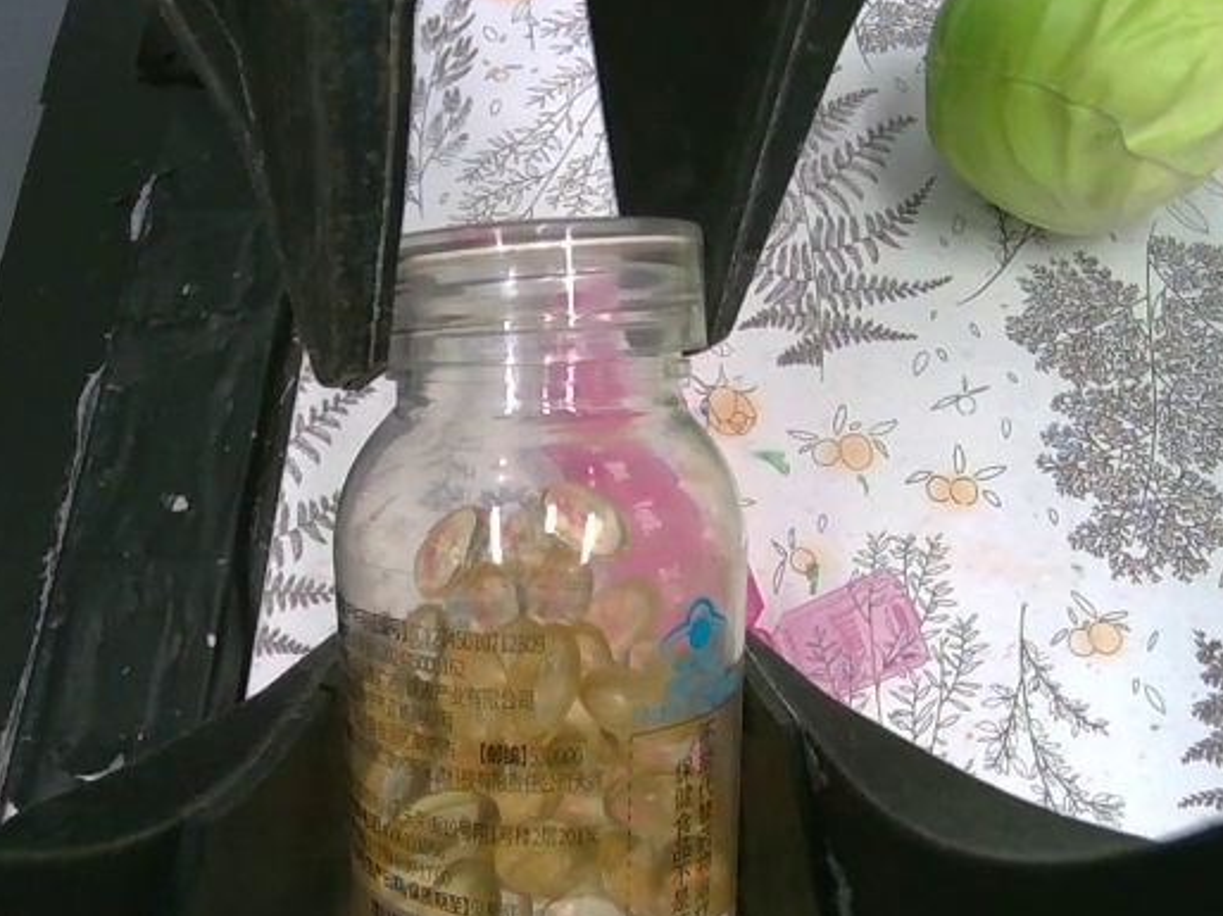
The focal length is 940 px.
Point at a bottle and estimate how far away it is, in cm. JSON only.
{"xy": [543, 553], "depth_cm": 9.8}
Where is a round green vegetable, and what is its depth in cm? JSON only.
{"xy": [1093, 65], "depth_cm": 25.8}
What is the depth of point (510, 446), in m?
0.100
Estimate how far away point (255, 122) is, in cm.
9.8
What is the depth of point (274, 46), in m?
0.087
